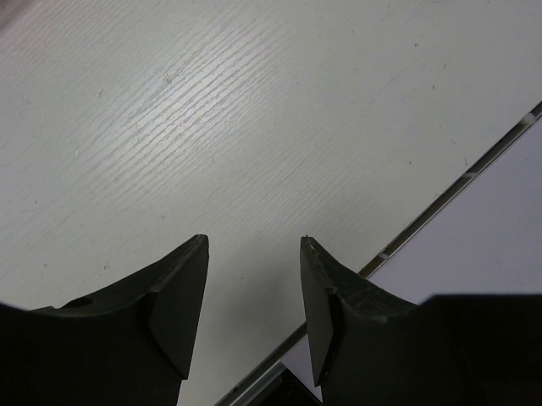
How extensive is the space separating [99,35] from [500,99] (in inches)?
12.06

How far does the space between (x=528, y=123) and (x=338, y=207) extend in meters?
0.172

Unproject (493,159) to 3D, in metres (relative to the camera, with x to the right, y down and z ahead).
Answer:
(0.183, -0.037, 0.263)

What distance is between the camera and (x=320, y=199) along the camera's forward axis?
253mm

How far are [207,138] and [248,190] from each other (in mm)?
48

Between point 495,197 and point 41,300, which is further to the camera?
point 495,197

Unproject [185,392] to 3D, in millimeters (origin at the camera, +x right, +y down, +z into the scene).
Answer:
(-60, 143, 253)

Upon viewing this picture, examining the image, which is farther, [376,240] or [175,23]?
[376,240]

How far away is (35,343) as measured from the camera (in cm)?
4.5

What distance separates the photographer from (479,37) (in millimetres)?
256

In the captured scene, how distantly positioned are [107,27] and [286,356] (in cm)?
27.4

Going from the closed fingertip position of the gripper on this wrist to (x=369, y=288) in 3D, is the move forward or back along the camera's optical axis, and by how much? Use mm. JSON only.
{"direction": "back", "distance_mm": 62}

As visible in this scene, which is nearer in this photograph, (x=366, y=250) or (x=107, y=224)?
(x=107, y=224)

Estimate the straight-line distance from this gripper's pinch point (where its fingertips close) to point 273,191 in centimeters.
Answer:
10.4

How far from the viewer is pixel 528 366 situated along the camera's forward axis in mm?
30

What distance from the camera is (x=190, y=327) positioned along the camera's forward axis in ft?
0.393

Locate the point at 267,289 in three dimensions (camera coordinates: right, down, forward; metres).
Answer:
(0.002, 0.064, 0.254)

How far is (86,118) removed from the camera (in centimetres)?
23.2

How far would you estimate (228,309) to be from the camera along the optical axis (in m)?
0.252

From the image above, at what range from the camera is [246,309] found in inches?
9.98

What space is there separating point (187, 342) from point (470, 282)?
0.813ft

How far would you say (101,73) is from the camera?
23.1 centimetres

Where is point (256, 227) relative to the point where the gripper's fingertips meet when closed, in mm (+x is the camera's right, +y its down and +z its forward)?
(-1, 0, 100)

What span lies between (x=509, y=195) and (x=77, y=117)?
33.6 centimetres

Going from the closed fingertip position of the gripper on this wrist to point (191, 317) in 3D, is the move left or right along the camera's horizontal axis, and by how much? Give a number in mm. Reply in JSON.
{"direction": "left", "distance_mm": 21}
